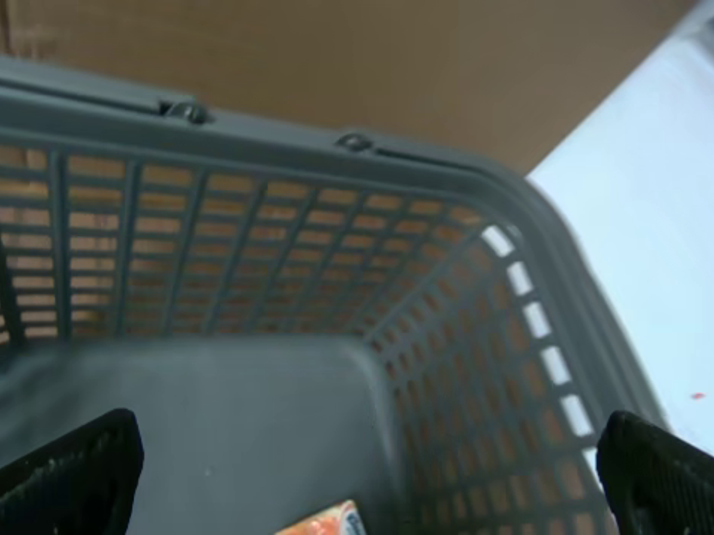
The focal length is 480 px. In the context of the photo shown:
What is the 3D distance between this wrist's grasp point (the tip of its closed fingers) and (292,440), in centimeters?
36.5

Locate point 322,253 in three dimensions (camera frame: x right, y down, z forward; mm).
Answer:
(-27, -11, 375)

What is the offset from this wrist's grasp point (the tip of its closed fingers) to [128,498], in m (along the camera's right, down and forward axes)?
(-0.047, 0.013, 0.003)

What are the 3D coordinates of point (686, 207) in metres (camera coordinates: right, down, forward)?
(0.358, -0.066, 0.513)

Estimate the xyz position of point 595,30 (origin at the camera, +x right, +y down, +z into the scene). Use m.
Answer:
(0.239, -0.238, 0.475)

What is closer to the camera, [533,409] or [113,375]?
[533,409]

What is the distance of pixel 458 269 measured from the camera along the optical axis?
0.400m

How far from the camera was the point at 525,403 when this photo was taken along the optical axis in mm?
347

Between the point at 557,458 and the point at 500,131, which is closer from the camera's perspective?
the point at 557,458

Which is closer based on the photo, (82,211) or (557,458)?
(82,211)

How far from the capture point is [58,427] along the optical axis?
14.47 inches

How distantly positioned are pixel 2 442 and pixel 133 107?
273 millimetres

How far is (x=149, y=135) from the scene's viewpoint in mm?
251

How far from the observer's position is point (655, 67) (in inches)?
21.07

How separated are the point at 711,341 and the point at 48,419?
2.024 feet

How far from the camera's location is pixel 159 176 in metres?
0.273

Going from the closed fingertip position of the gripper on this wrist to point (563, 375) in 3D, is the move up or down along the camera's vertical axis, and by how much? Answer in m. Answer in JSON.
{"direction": "down", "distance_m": 0.039}

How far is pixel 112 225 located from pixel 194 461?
0.206 metres

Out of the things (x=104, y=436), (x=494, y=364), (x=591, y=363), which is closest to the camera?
(x=104, y=436)

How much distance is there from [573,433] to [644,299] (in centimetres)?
31.5

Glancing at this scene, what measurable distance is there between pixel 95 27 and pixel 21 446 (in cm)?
30.5

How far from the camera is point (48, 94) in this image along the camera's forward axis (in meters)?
0.227

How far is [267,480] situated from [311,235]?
0.703 ft

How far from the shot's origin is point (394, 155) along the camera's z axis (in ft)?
1.022

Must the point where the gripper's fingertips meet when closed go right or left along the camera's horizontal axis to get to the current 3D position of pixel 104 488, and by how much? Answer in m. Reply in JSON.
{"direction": "left", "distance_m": 0.046}

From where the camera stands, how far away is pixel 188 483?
1.254 ft

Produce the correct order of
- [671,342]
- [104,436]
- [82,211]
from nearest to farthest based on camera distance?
[104,436], [82,211], [671,342]
